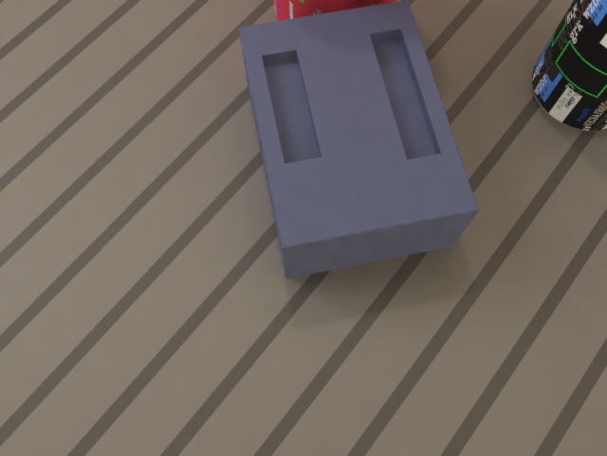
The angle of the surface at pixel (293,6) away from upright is 0°.
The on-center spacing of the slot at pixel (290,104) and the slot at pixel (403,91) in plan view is 2 in.
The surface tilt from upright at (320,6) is 0°.
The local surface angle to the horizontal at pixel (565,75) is 90°.
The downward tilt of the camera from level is 69°.
